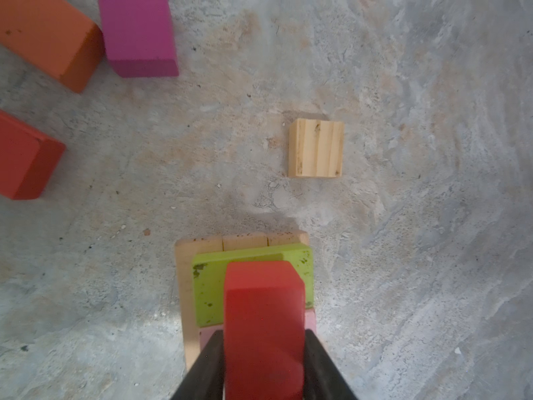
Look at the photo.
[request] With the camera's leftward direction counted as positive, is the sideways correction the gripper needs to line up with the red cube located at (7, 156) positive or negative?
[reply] Positive.
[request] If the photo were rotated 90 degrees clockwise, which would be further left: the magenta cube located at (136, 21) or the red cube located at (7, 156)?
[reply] The red cube.
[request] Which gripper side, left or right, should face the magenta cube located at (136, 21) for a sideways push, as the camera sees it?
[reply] Left.
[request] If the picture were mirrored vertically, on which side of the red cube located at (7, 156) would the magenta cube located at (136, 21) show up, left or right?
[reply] Right.
